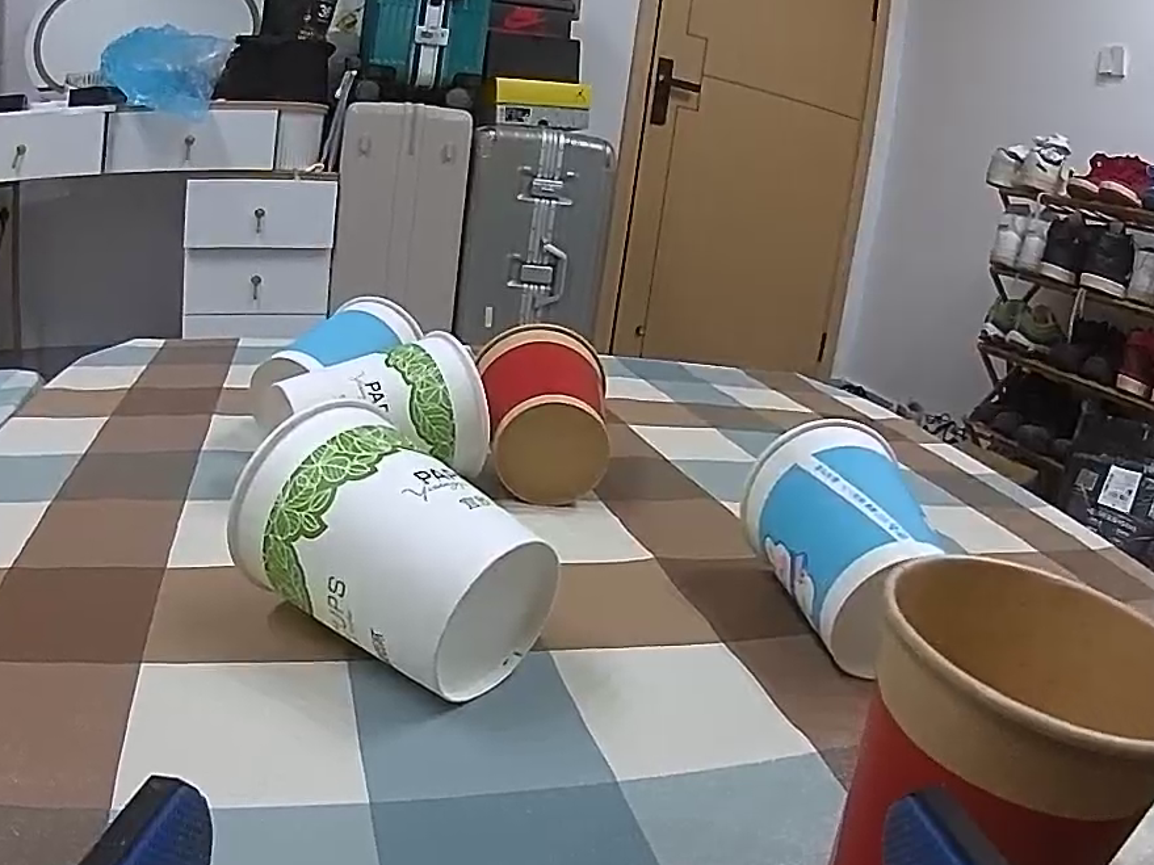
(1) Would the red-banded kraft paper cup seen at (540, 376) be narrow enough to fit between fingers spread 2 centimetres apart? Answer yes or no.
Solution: No
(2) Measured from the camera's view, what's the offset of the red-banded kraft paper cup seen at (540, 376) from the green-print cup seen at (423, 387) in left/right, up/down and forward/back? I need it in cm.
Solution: Right by 5.0 centimetres, up by 1.3 centimetres, forward by 3.6 centimetres
